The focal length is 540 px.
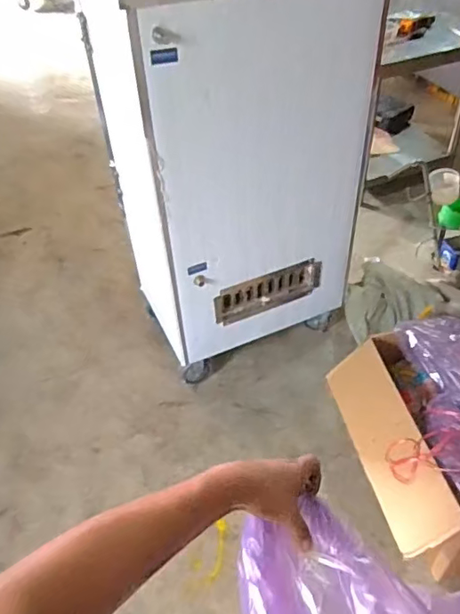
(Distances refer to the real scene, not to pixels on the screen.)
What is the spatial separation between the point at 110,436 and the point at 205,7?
1321mm

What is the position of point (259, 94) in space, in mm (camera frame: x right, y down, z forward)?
(77, -532, 1333)

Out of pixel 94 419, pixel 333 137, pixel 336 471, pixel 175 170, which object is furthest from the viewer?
pixel 94 419

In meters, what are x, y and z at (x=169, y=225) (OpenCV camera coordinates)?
(-0.157, -0.218, 1.441)

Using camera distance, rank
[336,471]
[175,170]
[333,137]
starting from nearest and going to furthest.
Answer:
[175,170] → [333,137] → [336,471]

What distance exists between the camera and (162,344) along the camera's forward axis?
1988mm

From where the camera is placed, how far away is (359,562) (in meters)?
0.61

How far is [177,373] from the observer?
1891mm

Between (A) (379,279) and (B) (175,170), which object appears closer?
(B) (175,170)

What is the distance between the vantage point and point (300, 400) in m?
2.01

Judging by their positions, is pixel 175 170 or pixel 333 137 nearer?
pixel 175 170

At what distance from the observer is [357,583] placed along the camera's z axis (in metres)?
0.60

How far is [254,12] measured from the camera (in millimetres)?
1192

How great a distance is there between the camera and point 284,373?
201.2 centimetres

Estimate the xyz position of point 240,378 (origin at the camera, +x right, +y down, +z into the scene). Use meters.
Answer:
(0.045, 0.263, 1.993)

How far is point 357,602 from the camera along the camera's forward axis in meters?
0.59

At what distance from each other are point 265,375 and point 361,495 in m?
0.57

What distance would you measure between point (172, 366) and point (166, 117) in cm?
93.9

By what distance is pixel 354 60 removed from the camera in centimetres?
139.0

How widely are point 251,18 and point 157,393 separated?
3.955 ft

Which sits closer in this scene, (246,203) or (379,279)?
(246,203)

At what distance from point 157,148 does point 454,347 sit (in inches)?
37.77

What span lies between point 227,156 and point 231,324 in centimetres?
61.3
